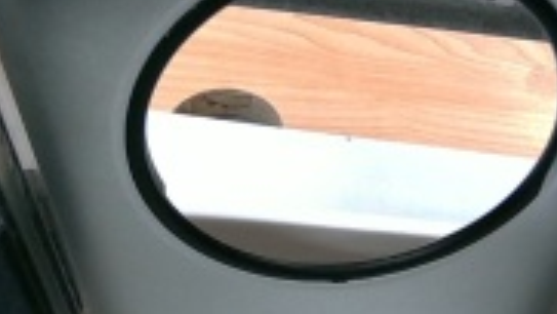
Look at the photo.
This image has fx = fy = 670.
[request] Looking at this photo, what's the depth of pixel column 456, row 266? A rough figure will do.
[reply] roughly 8cm
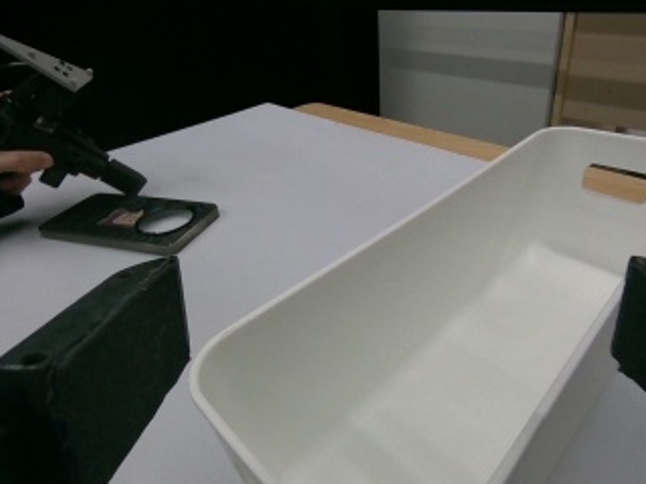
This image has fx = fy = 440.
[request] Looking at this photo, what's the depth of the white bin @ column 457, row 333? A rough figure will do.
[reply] roughly 26cm
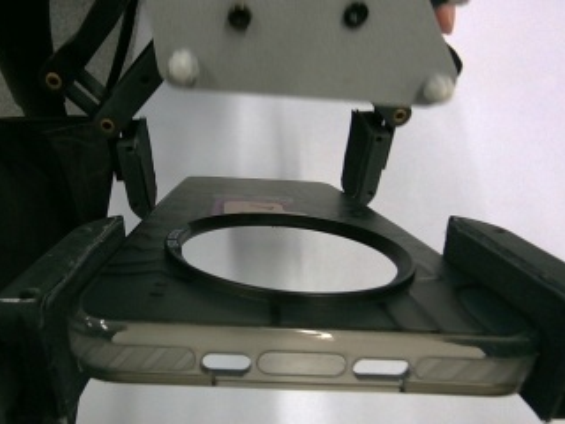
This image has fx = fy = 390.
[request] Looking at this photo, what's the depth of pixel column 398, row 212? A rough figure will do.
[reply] roughly 26cm
